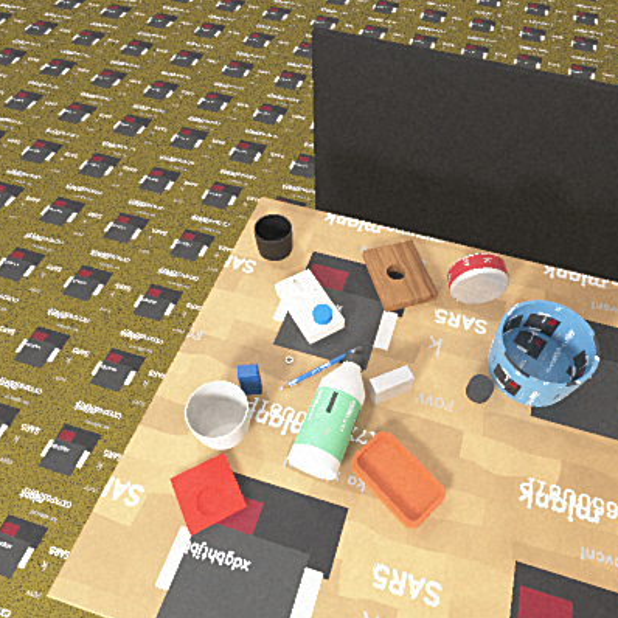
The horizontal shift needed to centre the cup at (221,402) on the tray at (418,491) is 23.2 centimeters.
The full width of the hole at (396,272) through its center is 3.0 centimeters.
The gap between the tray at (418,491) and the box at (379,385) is 4.3 centimeters.
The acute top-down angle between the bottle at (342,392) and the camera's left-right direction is 68°.
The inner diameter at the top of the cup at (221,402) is 7.3 centimeters.
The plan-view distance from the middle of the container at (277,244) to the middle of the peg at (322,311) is 16.4 centimeters.
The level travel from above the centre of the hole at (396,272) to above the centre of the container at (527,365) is 23.7 centimeters.
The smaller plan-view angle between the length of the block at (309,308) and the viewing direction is 27°.
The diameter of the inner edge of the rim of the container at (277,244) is 5.5 centimeters.
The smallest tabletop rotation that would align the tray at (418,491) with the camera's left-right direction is 49°.
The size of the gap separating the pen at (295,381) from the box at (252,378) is 2.4 centimeters.
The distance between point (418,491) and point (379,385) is 13.7 centimeters.
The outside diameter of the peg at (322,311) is 2.8 centimeters.
